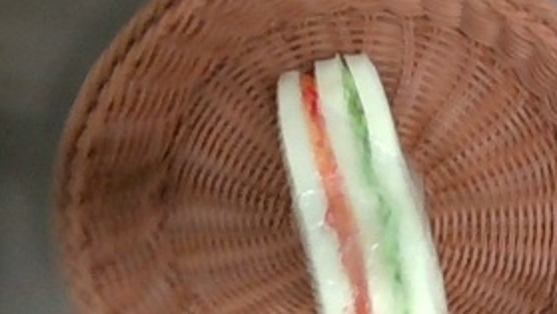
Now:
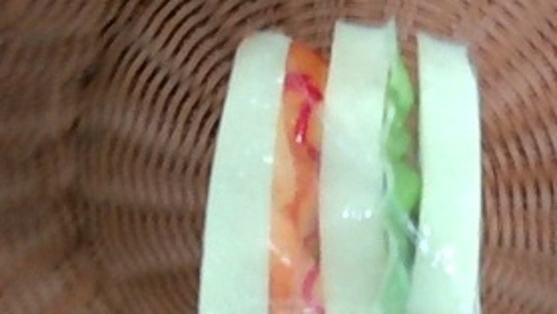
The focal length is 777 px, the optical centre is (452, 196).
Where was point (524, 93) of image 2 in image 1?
[457, 119]
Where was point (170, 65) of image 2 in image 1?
[219, 164]
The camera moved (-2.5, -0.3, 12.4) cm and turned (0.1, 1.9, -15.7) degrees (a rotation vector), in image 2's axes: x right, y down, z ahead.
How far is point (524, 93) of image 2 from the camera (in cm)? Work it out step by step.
Match in image 1: (457, 119)
Lens distortion: small
Corrected for the turn = (457, 119) rotated by (-0.1, -1.9, 15.7) degrees = (452, 121)
Disparity in x = 452 − 524 = -72 px
Pixels from centre = 452 − 452 = 0 px
Depth = (focal length × move right − pixels from centre × move ahead) / disparity = (777 × (-2.5) − 0 × 12.4) / (-72) = (-1942.5 − 0) / (-72) = -1942.5 / (-72) = 27.0 cm
